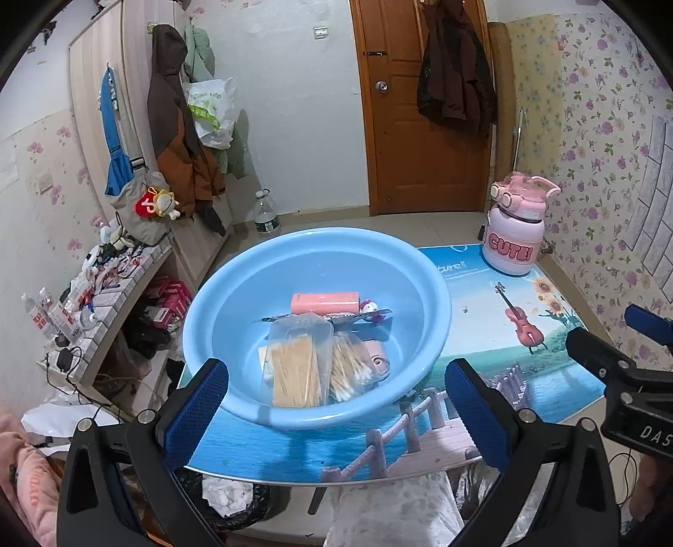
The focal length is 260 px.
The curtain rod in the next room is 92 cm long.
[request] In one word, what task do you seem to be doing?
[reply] Sorting
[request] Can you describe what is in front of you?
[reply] A light blue basin holding small packets and a pink roll sits on a table with a printed seaside picture, next to a pink bottle. Behind it are a brown door with a jacket hanging on it and floral wallpaper. On the left, clothes and bags hang above a cluttered shelf.
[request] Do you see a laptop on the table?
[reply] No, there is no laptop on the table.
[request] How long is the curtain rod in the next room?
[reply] The curtain rod in the next room is 92 cm long.
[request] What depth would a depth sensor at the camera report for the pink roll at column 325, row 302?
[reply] Around 12.7 in.
